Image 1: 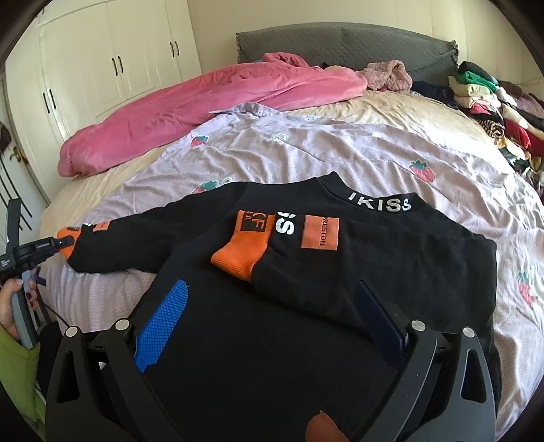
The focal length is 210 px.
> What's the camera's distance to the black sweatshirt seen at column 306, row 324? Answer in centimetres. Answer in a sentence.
Its depth is about 16.3 cm.
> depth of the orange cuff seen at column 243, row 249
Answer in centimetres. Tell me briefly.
Close to 22.4 cm.
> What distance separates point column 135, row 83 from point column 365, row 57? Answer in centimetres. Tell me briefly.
Estimated: 218.8 cm.
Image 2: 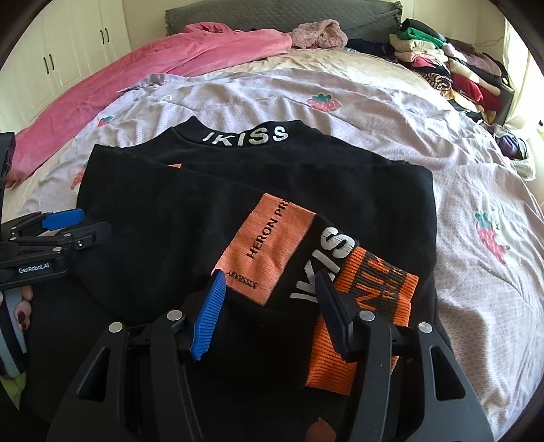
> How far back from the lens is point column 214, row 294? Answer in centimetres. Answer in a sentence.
The depth is 9.6 cm.
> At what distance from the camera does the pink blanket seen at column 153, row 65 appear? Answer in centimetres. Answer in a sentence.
It's about 50.3 cm away.
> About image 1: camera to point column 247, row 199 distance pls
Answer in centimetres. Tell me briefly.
About 28.4 cm.
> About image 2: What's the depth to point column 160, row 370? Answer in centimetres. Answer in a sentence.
The camera is 4.5 cm from point column 160, row 370.
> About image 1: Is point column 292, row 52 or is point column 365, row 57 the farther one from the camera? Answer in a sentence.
Point column 292, row 52 is farther.
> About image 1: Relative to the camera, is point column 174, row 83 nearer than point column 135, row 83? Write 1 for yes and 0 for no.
0
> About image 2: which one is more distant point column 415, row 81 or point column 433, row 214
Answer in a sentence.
Point column 415, row 81 is the farther one.
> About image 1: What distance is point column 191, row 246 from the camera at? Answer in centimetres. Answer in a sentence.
I'd say 23.3 cm.
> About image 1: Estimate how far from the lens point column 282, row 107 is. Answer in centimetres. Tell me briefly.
Somewhere near 71.1 cm.
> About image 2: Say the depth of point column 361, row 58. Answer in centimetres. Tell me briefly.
Roughly 78.7 cm from the viewpoint.
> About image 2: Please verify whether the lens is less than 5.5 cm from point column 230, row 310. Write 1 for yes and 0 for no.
0
